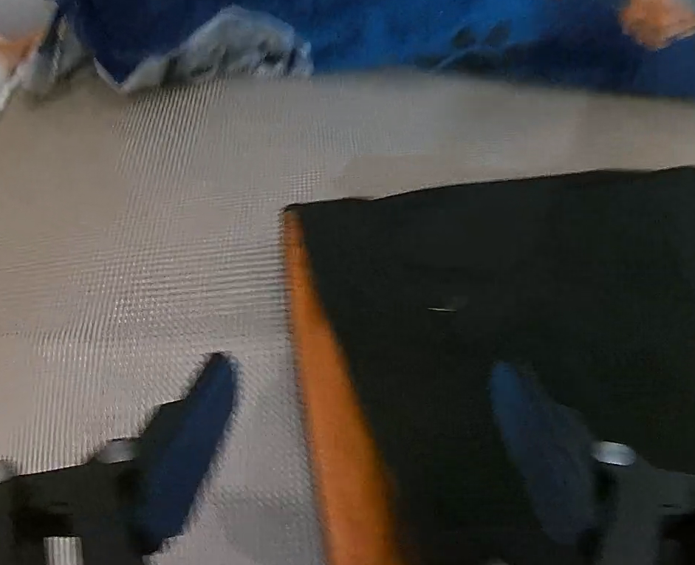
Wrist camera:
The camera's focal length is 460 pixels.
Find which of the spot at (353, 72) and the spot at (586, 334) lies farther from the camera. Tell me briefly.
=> Looks like the spot at (353, 72).
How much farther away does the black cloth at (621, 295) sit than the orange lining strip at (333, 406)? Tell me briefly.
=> Something like 2.6 centimeters.
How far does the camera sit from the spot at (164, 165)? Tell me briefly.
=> Estimated at 23.5 centimeters.
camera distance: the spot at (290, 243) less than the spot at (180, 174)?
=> Yes.
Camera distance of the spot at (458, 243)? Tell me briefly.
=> Estimated at 20.7 centimeters.
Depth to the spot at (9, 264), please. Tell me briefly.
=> 20.0 centimeters from the camera.
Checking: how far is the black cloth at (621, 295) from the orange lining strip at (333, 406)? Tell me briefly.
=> Straight line: 14.5 centimeters.
